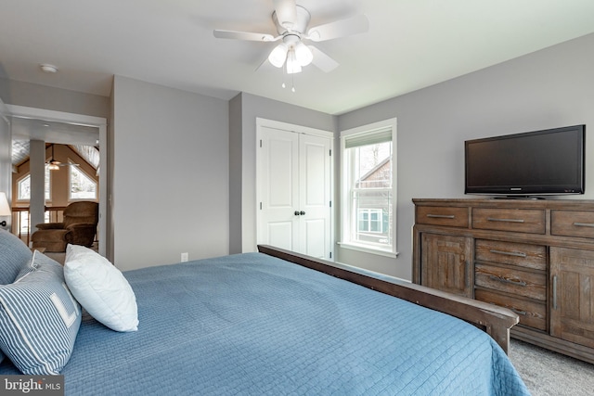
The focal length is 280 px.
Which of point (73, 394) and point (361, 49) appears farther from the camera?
point (361, 49)

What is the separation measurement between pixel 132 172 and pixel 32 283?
2.53m

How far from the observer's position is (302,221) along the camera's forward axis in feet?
13.5

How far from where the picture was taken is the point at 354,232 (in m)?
4.43

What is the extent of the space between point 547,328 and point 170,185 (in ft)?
12.2

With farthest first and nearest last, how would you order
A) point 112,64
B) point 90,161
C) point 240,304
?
point 90,161, point 112,64, point 240,304

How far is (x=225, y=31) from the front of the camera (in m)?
1.87

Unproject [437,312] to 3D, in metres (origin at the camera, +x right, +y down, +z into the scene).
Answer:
(0.60, 0.49, 1.20)

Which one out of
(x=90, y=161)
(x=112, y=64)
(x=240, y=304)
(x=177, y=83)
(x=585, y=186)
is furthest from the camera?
(x=90, y=161)

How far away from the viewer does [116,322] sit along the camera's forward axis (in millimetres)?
1014

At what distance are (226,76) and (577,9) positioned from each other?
2.93 m

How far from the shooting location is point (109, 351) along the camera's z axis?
90 centimetres

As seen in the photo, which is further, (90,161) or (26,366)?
(90,161)

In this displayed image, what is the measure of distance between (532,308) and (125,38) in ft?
12.5

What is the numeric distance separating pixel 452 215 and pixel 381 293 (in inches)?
58.3

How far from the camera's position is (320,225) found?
431 cm

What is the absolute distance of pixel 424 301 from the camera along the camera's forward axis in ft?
4.35

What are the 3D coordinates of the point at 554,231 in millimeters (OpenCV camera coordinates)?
(1822, 236, 2004)

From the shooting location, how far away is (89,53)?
2.56 metres

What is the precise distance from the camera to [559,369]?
1900mm

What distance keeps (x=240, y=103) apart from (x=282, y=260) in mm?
2217

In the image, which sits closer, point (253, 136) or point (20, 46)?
point (20, 46)

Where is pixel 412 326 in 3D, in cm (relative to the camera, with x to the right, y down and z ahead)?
(44, 49, 107)
